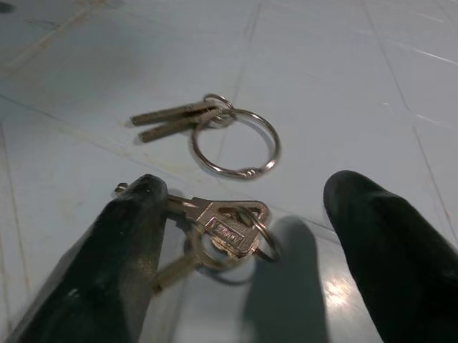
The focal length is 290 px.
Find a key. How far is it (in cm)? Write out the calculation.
Position in the image: (183, 111)
Edge pixels: (131, 122), (215, 104)
Size in the image = sqrt((215 - 131)^2 + (122 - 104)^2) = 86 px
Physical size: about 4.1 cm
Depth = focal length * physical size / size in the image = 290 * 4.1 / 86 = 13.8 cm
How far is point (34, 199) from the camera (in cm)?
10.4
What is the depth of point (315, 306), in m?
0.10
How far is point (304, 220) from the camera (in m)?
0.12
